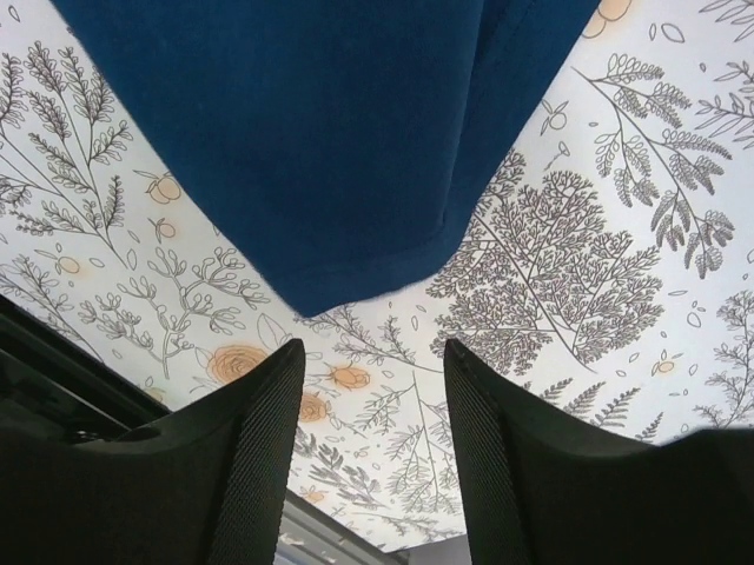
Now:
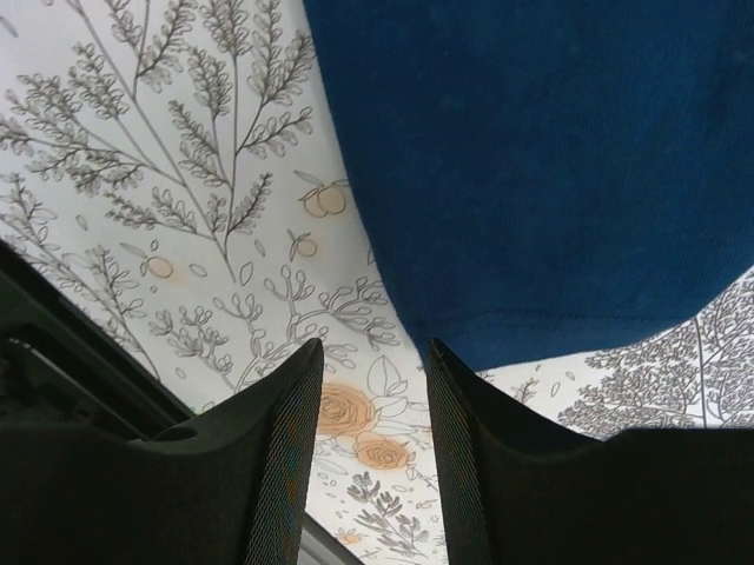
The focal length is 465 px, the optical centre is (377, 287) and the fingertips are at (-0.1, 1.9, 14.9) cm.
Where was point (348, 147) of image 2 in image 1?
[161, 145]
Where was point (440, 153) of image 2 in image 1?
[214, 146]
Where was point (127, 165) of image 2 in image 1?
[17, 187]
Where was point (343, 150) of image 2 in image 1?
[156, 149]
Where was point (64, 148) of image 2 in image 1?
out of view
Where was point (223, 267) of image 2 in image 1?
[113, 257]
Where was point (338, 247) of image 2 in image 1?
[189, 226]
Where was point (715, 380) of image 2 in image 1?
[546, 294]
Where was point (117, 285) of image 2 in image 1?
[44, 285]
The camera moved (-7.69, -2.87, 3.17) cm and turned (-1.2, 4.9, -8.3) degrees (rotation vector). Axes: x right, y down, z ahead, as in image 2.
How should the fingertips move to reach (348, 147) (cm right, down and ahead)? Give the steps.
Same point in image 1: (161, 145)
Lens distortion: small
Without the rotation = (161, 145) rotated by (1.2, -4.9, 8.3) degrees = (134, 94)
Parallax in x = 134 − 348 = -214 px
Pixels from centre = 134 − 377 = -243 px
Depth = (focal length × move right − pixels from centre × move ahead) / parallax = (465 × (-7.69) − (-243) × 3.17) / (-214) = (-3575.85 − (-770.31)) / (-214) = -2805.54 / (-214) = 13.1 cm
Right of the camera = (x − centre x) × depth / focal length = (348 − 377) × 13.1 / 465 = -0.8 cm
Down from the camera = (y − centre y) × depth / focal length = (147 − 287) × 13.1 / 465 = -3.9 cm
Offset = (right, down, depth) − fingertips = (-0.8, -3.9, 13.1) − (-0.1, 1.9, 14.9) = (-0.7, -5.8, -1.8) cm
Is that point where the fingertips would close? no
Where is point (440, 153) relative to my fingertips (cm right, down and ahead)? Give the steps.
Same point in image 1: (214, 146)
Lens distortion: small
Without the rotation = (214, 146) rotated by (1.2, -4.9, 8.3) degrees = (191, 105)
Parallax in x = 191 − 440 = -249 px
Pixels from centre = 191 − 377 = -186 px
Depth = (focal length × move right − pixels from centre × move ahead) / parallax = (465 × (-7.69) − (-186) × 3.17) / (-249) = (-3575.85 − (-589.62)) / (-249) = -2986.23 / (-249) = 12.0 cm
Right of the camera = (x − centre x) × depth / focal length = (440 − 377) × 12.0 / 465 = 1.6 cm
Down from the camera = (y − centre y) × depth / focal length = (153 − 287) × 12.0 / 465 = -3.5 cm
Offset = (right, down, depth) − fingertips = (1.6, -3.5, 12.0) − (-0.1, 1.9, 14.9) = (1.7, -5.4, -2.9) cm
Is that point where the fingertips would close? no
